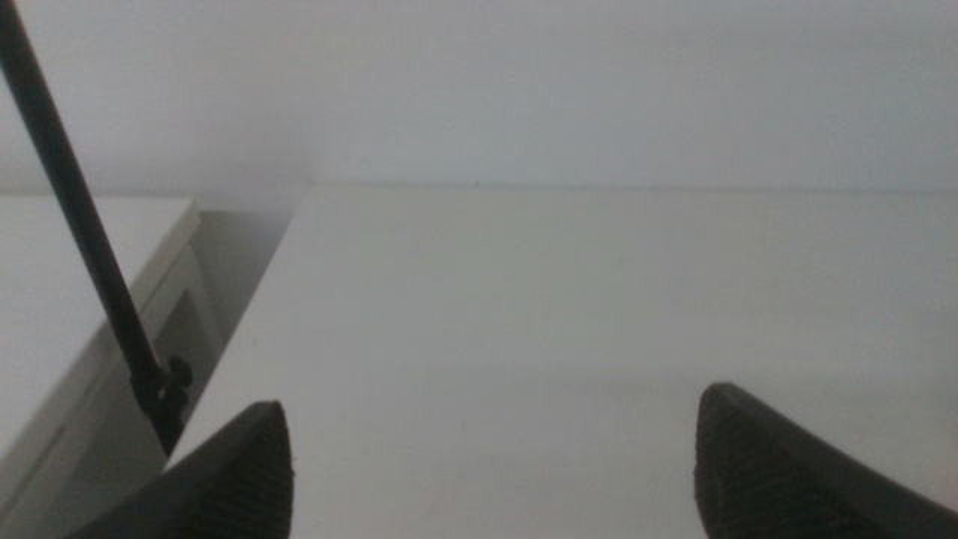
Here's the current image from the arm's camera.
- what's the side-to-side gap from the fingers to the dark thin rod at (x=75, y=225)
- left: 0.266 metres
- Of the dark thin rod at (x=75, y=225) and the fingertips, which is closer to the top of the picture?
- the dark thin rod at (x=75, y=225)
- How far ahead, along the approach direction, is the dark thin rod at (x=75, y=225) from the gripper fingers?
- 0.327 metres
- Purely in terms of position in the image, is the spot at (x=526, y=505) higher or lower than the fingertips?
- lower
